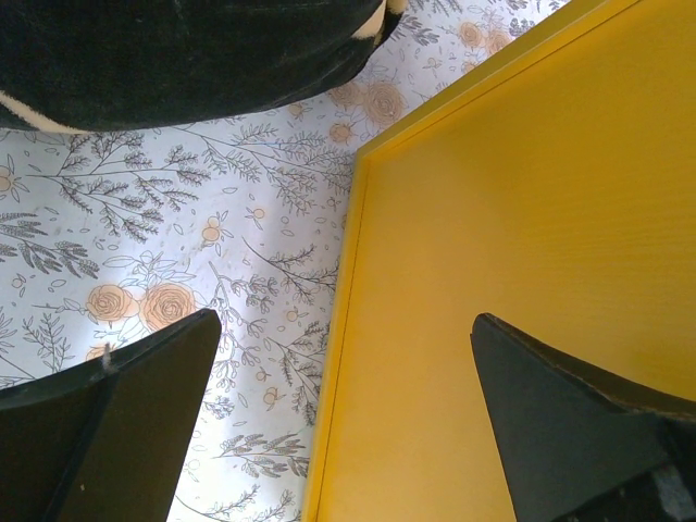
Of the spot at (197, 481) and the spot at (324, 67), which sits deeper in the scene? Tell me briefly. The more distant is the spot at (197, 481).
Say the depth of the floral cover seen at (196, 250). Tell me briefly. Close to 0.327 meters.
Need the closer of the spot at (268, 182) and the spot at (51, 207) to the camera. Tell me briefly. The spot at (51, 207), I think.
What's the distance to the spot at (394, 101) from the camera position? Tell me briefly. Maybe 0.403 meters.
I want to know how far the spot at (402, 228) is from the camera. Tell me briefly. Depth: 0.286 meters.
How far away does the spot at (325, 198) sit from the point where this was shot? Tell me briefly. Close to 0.372 meters.
